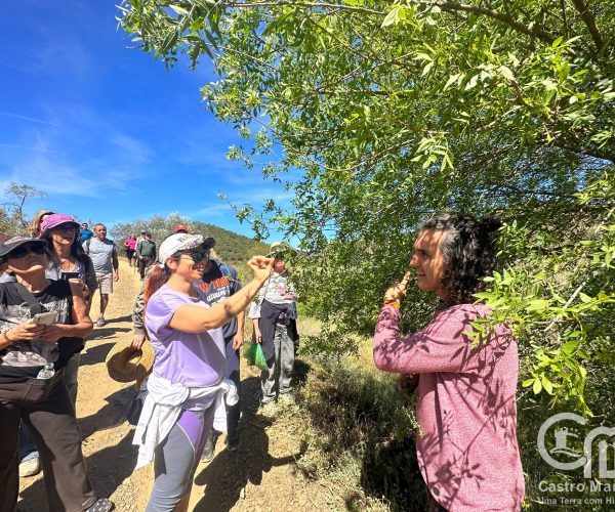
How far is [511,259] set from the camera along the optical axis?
1.86 meters

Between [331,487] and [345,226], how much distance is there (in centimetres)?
281

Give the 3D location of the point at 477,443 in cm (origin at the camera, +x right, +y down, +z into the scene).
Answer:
(74, 82, 147)

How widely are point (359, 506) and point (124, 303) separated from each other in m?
11.4

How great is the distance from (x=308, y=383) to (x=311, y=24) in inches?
210

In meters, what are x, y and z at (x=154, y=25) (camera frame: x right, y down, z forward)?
(-0.56, -0.85, 1.24)

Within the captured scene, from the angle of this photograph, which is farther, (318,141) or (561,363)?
(318,141)

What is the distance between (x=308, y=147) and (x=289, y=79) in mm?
520

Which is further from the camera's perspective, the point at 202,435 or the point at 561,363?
the point at 202,435

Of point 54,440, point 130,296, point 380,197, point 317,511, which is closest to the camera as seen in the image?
point 380,197

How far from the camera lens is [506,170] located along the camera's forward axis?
2400mm

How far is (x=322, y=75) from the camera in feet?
6.63

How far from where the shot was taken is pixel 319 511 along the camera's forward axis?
10.6 ft

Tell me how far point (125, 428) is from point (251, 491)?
80.1 inches

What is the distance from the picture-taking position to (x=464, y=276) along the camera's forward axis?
1575 mm

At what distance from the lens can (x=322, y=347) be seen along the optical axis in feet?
9.12

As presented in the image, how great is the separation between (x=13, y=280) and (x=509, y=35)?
3.76 m

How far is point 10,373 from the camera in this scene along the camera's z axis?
8.25 feet

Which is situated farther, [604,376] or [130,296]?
[130,296]

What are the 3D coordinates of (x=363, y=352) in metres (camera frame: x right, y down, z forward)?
(1.43, 2.48, 8.60)

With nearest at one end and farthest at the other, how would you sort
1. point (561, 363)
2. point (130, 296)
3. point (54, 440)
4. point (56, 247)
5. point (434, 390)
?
point (561, 363)
point (434, 390)
point (54, 440)
point (56, 247)
point (130, 296)

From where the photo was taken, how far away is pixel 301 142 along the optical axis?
2391 mm

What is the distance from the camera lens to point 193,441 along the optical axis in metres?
2.26
